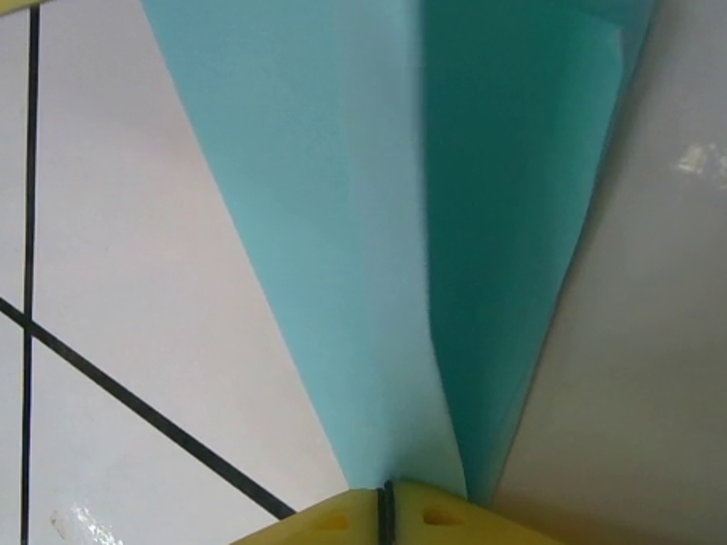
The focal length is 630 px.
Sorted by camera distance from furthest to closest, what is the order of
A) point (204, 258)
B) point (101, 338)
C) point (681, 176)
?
point (101, 338), point (204, 258), point (681, 176)

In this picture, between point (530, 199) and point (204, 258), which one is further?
point (204, 258)

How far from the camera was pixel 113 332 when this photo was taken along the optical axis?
0.430 feet

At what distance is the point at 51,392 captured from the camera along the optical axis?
15.1 cm

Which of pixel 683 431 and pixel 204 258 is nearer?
pixel 683 431

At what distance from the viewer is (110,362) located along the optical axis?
13.4cm

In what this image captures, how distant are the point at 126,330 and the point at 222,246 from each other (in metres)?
0.036

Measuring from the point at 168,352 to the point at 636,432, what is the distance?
85 mm

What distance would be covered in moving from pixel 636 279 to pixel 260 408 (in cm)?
6.6

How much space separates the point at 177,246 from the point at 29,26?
0.201 feet

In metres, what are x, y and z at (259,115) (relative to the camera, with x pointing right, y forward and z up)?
(-0.016, 0.095, 0.023)

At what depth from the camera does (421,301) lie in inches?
3.24

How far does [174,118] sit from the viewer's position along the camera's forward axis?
110mm

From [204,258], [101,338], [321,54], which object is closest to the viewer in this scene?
[321,54]

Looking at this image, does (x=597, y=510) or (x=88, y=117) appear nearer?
(x=597, y=510)

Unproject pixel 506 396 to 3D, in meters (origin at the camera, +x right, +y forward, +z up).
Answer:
(0.018, 0.078, -0.015)

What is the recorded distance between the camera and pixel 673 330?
0.220 feet

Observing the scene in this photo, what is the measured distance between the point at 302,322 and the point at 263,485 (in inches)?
1.31

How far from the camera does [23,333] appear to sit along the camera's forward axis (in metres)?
0.155

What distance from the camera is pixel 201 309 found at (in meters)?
0.113

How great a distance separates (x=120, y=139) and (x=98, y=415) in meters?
0.062

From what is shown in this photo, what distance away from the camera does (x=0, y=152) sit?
5.82 inches

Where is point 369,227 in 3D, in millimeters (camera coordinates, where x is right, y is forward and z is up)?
(1, 85, 6)
